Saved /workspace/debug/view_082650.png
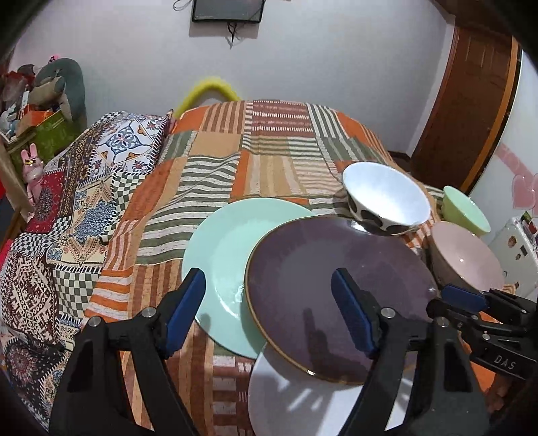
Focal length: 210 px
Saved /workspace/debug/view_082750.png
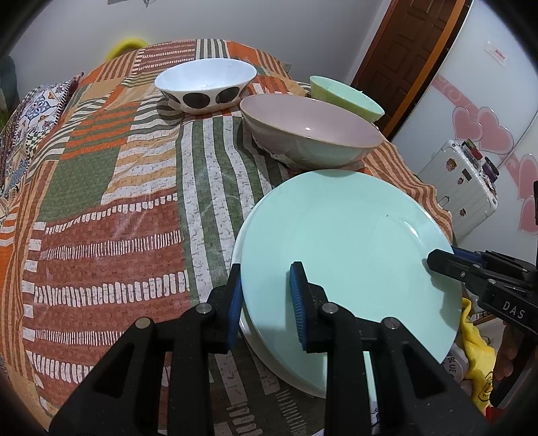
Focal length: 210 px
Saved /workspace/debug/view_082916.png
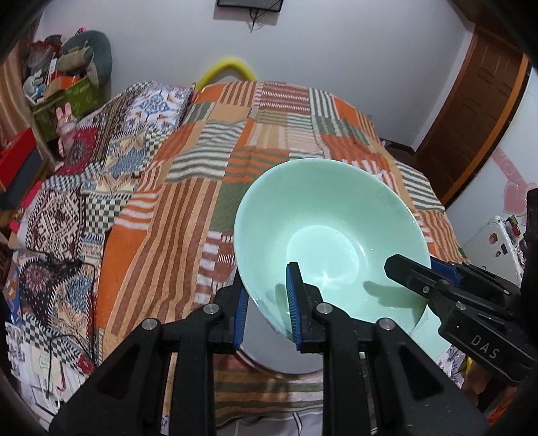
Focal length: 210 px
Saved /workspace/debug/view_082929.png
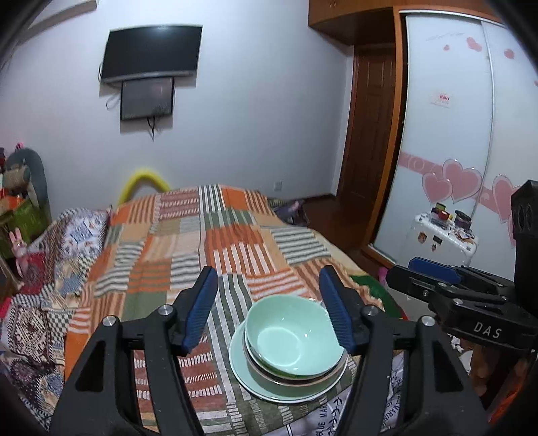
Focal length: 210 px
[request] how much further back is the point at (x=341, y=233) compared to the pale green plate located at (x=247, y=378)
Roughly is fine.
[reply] ~1.61 meters
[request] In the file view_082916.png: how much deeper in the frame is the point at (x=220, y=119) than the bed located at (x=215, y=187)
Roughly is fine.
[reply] ~0.21 meters
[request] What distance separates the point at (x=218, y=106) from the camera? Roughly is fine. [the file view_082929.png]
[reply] ~1.44 meters
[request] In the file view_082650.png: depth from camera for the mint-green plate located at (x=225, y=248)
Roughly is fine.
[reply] ~0.22 meters
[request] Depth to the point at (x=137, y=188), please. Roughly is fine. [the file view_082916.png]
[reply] ~0.38 meters
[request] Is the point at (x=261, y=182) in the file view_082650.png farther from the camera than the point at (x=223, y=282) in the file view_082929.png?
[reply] No
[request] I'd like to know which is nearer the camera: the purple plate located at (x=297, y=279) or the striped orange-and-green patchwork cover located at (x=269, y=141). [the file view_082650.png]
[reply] The purple plate
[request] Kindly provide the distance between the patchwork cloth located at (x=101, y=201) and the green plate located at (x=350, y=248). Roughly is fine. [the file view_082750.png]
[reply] ~0.23 meters
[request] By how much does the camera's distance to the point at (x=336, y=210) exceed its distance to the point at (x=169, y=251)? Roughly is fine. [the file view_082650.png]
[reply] ~0.06 meters
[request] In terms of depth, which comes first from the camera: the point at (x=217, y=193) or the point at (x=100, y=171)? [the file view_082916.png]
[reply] The point at (x=217, y=193)
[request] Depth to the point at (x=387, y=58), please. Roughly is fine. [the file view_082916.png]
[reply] ~1.11 meters
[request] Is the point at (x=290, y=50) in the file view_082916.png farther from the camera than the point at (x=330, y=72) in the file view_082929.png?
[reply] No
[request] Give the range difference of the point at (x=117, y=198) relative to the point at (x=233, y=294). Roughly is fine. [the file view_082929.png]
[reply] ~0.89 meters
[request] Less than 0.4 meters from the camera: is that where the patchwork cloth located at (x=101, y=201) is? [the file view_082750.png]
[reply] Yes
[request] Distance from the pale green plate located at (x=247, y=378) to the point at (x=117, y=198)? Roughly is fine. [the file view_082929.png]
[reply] ~1.61 meters
